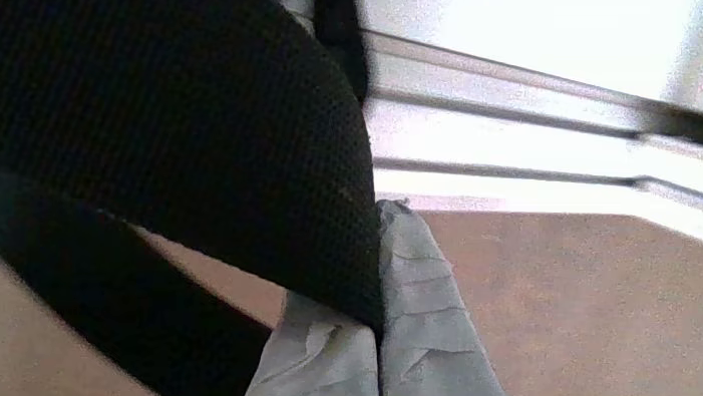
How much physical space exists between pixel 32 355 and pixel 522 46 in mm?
356

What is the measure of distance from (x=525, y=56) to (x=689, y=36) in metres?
0.202

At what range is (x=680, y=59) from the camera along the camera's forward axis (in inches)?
22.60

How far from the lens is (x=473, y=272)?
61.7 centimetres

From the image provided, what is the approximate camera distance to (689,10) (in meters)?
0.552

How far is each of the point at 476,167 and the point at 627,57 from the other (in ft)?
0.540

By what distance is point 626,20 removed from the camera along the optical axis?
507 mm

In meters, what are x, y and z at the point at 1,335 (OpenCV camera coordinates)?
(-0.181, 0.071, 0.318)

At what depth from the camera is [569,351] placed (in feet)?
2.677

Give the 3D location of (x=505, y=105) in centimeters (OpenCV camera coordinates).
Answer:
(10.3, -6.1, 45.6)

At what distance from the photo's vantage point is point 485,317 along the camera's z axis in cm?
65.8

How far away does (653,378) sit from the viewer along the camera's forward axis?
1.010m

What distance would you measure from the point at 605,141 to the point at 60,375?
0.444 m

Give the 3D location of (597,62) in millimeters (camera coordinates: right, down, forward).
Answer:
(179, -98, 505)

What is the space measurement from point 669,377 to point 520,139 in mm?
757

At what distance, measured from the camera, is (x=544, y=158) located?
508 mm

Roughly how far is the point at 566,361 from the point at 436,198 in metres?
0.470

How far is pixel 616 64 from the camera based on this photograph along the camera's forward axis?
521 millimetres
